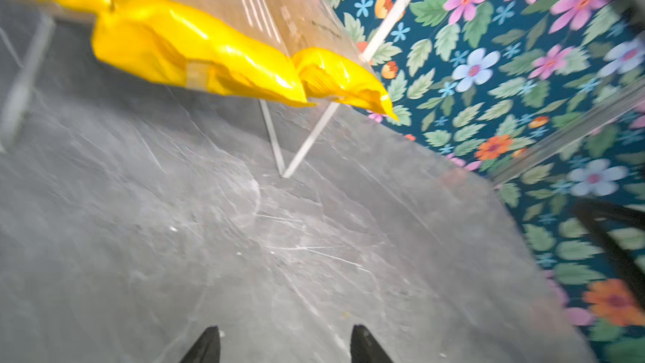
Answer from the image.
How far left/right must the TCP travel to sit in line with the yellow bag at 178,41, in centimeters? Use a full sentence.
Taken left-right from the claw, the yellow bag at 178,41 is located 4.4 centimeters left.
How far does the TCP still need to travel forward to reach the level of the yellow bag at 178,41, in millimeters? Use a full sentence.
Measured along the approach axis, the fingertips are short of the yellow bag at 178,41 by 56 millimeters.
